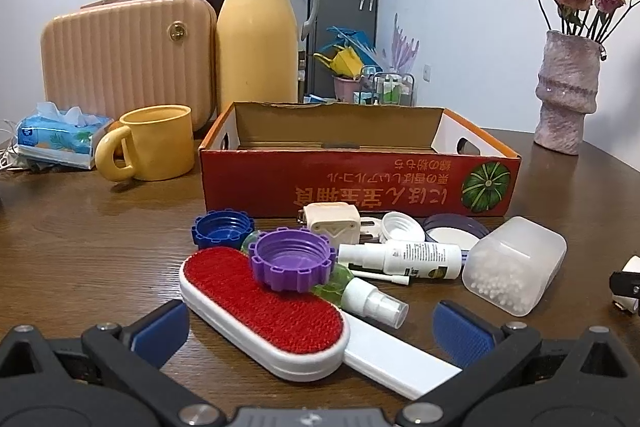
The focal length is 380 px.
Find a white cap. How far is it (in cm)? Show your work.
Position in the image: (363, 298)
Edges: (344, 291), (405, 317)
Span in pixels = √((405 − 344)² + (317 − 291)²) = 66 px
Real span ≈ 4.3 cm
Distance from the camera = focal length × real span ÷ span in pixels = 380 × 4.3 ÷ 66 = 24.8 cm
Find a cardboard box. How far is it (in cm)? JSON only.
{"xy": [269, 161], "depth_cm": 34.4}
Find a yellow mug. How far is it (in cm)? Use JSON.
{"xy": [155, 136], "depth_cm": 42.4}
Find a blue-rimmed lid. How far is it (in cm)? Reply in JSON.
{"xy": [227, 226], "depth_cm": 34.3}
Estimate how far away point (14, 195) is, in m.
0.41
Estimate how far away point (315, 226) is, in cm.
29.5
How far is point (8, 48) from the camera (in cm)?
216.9
